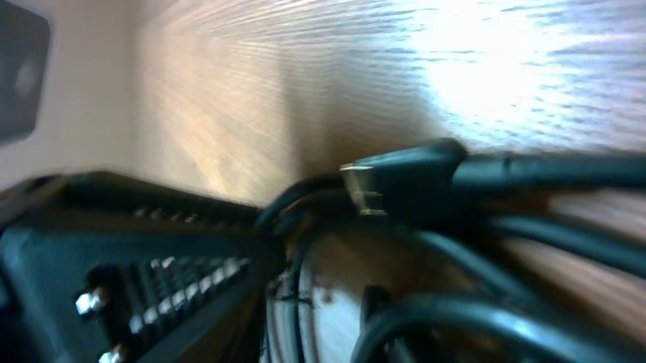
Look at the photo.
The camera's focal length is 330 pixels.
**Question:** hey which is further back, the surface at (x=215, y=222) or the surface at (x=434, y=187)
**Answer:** The surface at (x=215, y=222)

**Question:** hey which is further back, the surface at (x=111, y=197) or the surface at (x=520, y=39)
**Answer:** The surface at (x=111, y=197)

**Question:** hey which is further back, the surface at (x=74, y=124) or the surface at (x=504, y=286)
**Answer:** The surface at (x=74, y=124)

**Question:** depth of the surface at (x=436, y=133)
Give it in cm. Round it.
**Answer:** 8 centimeters

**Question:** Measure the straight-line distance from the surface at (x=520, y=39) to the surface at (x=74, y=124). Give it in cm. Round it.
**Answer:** 69 centimeters

